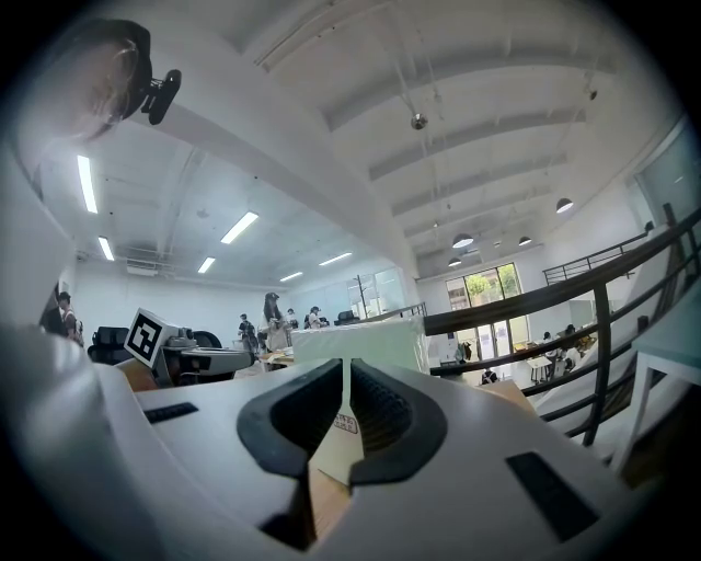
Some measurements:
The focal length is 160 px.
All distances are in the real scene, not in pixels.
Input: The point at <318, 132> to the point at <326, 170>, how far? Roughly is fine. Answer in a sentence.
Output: The Euclidean distance from the point at <318, 132> to the point at <326, 170> measures 75 cm.
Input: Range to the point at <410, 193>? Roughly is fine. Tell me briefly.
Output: The point at <410, 193> sits 393 cm from the camera.
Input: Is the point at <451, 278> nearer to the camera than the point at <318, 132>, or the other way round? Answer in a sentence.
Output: Out of the point at <318, 132> and the point at <451, 278>, closest to the camera is the point at <318, 132>.
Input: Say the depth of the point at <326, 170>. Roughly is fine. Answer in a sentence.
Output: As far as I can tell, the point at <326, 170> is 168 cm from the camera.
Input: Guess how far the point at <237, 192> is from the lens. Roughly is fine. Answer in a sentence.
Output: Looking through the camera, the point at <237, 192> is about 272 cm away.
